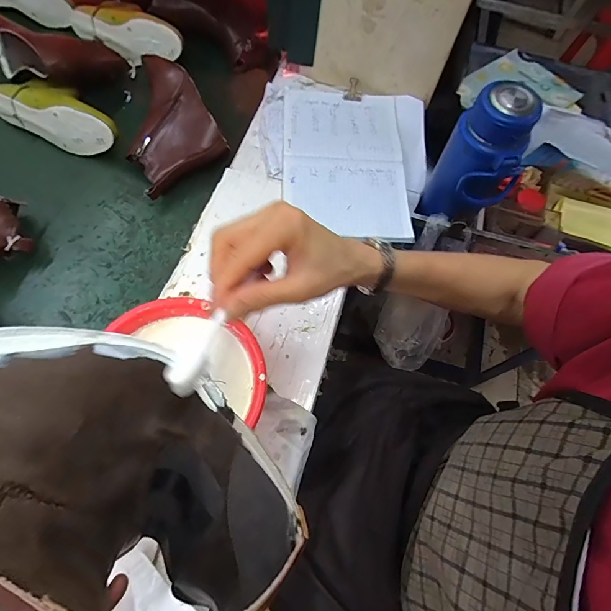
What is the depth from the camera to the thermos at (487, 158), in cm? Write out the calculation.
Opposite edges: (520, 83), (451, 220)
Real size parallel to the image plane: about 22.9 cm
Apparent size = sqrt((520 - 451)^2 + (220 - 83)^2) = 153 px
Focal length: about 370 px
Distance from the camera = focal length * real size / apparent size = 370 * 22.9 / 153 = 55.4 cm
